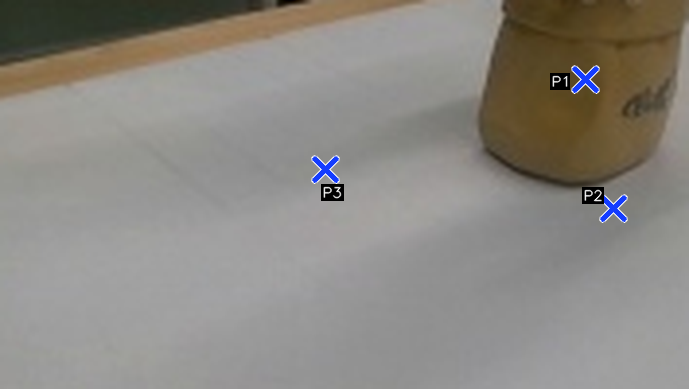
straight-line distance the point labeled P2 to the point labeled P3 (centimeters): 11.8
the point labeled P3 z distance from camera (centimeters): 35.8
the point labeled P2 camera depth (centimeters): 33.1
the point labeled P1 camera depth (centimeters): 32.3
